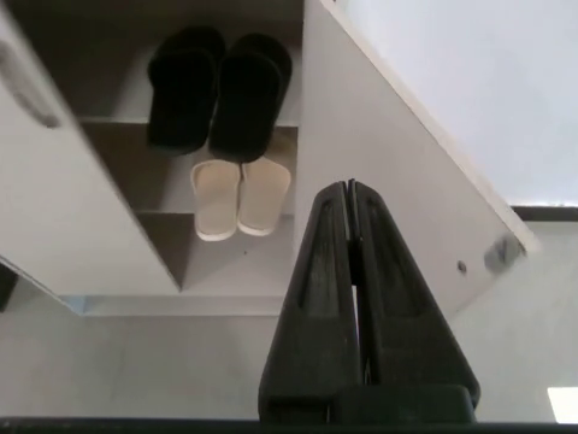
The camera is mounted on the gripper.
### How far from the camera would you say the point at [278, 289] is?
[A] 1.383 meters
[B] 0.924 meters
[B]

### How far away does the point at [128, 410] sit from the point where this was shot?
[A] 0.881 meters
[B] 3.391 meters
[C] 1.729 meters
[A]

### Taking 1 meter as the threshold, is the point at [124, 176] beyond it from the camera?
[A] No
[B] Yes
[A]

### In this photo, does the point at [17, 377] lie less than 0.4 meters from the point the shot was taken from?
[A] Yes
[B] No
[B]

